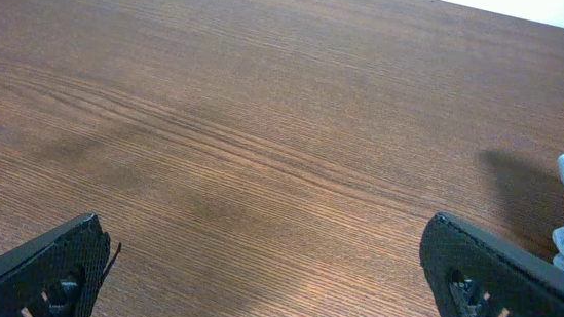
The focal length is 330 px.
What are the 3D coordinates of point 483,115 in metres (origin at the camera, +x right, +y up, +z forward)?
(0.216, 0.046, 0.367)

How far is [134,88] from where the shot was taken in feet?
1.069

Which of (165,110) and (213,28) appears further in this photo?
(213,28)

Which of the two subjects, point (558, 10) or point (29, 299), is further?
point (558, 10)

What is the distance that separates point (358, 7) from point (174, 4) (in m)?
0.263

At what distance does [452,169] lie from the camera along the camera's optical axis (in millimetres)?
311

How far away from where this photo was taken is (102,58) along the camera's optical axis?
1.143 ft

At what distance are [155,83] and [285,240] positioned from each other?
210mm

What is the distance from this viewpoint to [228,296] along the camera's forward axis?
21.5 centimetres

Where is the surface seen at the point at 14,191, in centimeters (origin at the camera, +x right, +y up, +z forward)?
(-20.3, -2.5, 24.1)

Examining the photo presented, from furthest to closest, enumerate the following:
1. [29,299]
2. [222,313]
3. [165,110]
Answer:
[165,110]
[222,313]
[29,299]

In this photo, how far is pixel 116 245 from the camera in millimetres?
226

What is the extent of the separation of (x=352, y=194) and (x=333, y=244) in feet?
0.164

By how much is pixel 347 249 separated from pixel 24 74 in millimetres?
351

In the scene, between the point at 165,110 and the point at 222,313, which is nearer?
the point at 222,313

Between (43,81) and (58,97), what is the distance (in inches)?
1.26

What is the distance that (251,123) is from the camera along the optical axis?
316mm

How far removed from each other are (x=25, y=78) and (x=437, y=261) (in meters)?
0.387

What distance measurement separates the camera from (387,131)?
33.2 cm

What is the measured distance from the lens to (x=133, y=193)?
0.253 metres

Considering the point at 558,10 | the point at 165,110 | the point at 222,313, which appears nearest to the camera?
the point at 222,313

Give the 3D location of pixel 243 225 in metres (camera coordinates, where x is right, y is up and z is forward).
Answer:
(-0.029, -0.050, 0.249)

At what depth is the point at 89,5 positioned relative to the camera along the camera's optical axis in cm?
41.3
